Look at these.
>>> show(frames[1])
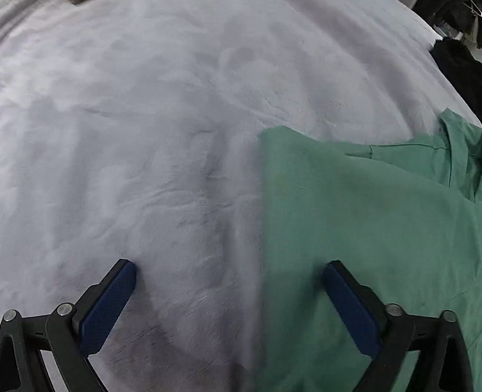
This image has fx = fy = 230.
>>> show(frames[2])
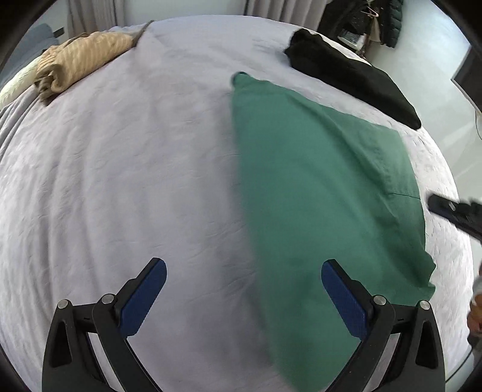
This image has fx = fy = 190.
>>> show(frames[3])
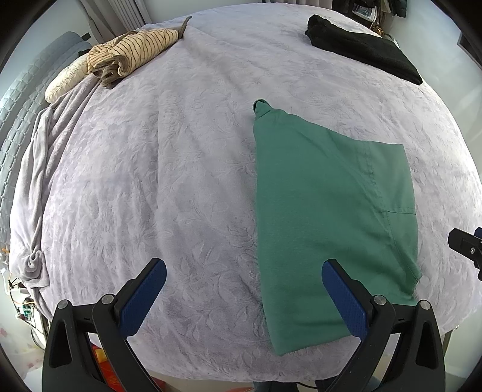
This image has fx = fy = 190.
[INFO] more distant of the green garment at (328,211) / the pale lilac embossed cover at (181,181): The pale lilac embossed cover
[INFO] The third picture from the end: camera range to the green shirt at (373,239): 12.1 centimeters
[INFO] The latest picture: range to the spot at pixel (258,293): 22.4 centimeters
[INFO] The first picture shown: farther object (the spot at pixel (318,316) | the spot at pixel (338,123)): The spot at pixel (338,123)
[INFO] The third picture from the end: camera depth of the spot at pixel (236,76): 15.9 centimeters
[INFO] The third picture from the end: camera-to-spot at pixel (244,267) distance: 11.1 centimeters
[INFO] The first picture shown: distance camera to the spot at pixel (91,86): 14.6 centimeters
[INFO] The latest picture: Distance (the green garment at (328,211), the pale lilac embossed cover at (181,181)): 23.7 centimeters
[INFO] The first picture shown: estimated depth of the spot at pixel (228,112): 14.6 centimeters
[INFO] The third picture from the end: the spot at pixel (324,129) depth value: 14.8 centimeters
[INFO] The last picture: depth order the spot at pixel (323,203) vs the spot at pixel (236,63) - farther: The spot at pixel (236,63)
